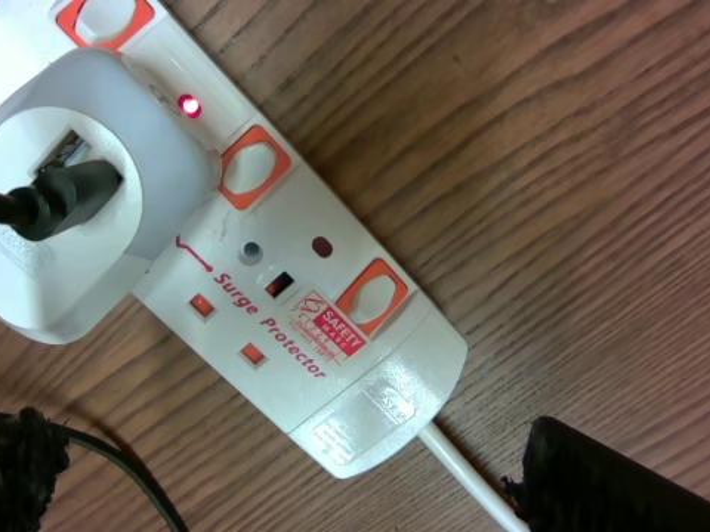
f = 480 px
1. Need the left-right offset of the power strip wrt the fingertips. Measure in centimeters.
Left by 0.5 cm.
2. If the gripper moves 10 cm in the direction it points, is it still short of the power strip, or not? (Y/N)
N.
